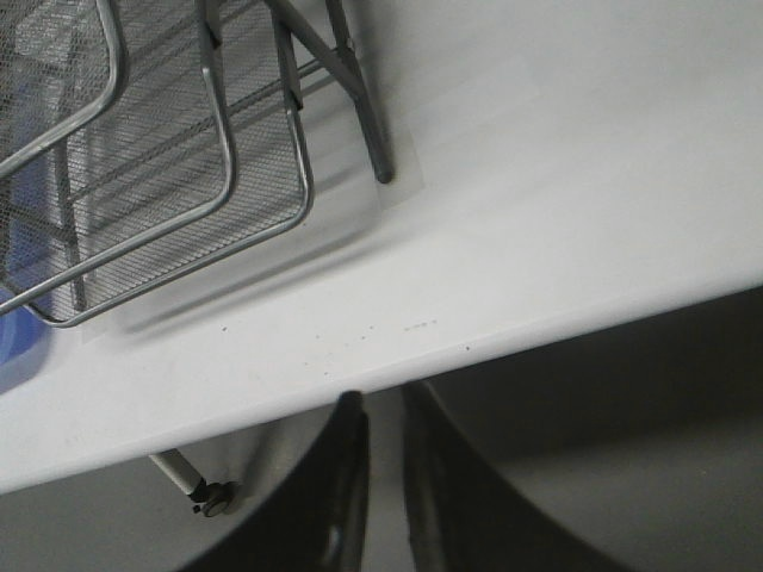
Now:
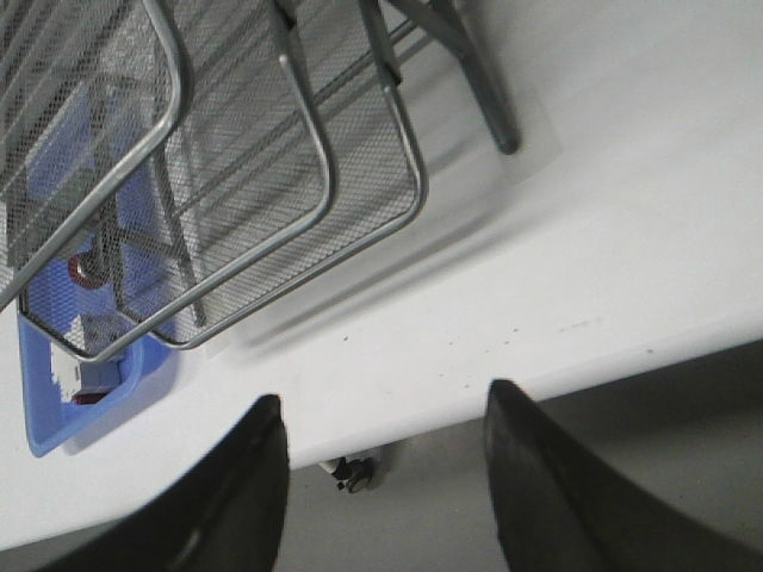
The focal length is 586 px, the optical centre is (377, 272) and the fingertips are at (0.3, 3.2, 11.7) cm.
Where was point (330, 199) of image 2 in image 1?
[229, 193]
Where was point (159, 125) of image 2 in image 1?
[90, 106]
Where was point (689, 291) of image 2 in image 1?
[501, 303]
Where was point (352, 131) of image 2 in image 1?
[255, 144]
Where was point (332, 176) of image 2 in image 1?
[233, 172]
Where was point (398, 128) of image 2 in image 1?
[295, 146]
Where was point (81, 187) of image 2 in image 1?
out of view
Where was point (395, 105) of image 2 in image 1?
[294, 127]
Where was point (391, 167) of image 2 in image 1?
[284, 180]
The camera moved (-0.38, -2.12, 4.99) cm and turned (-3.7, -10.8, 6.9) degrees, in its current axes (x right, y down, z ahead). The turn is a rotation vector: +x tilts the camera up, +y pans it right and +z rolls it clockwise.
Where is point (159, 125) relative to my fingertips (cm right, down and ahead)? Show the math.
Same point in image 1: (90, 106)
Lens distortion: small, but there's too little parallax to triangulate reliably
Estimated depth ≈ 19.6 cm
Right of the camera = (x − centre x) × depth / focal length = (159 − 377) × 19.6 / 586 = -7.3 cm
Down from the camera = (y − centre y) × depth / focal length = (125 − 272) × 19.6 / 586 = -4.9 cm
Offset = (right, down, depth) − fingertips = (-7.3, -4.9, 19.6) − (0.3, 3.2, 11.7) = (-7.6, -8.1, 7.9) cm
Between the fingers? no
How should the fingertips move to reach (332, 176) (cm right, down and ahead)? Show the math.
Same point in image 1: (233, 172)
Lens distortion: small
Corrected for the turn = (233, 172) rotated by (3.7, 10.8, -6.9) degrees = (332, 147)
Parallax in y = 147 − 176 = -29 px
Pixels from centre = 147 − 272 = -125 px
Depth = (focal length × move down − pixels from centre × move ahead) / parallax = (586 × (-2.12) − (-125) × 4.99) / (-29) = (-1242.32 − (-623.75)) / (-29) = -618.57 / (-29) = 21.3 cm
Right of the camera = (x − centre x) × depth / focal length = (332 − 377) × 21.3 / 586 = -1.6 cm
Down from the camera = (y − centre y) × depth / focal length = (176 − 272) × 21.3 / 586 = -3.5 cm
Offset = (right, down, depth) − fingertips = (-1.6, -3.5, 21.3) − (0.3, 3.2, 11.7) = (-1.9, -6.7, 9.6) cm
Between the fingers? no
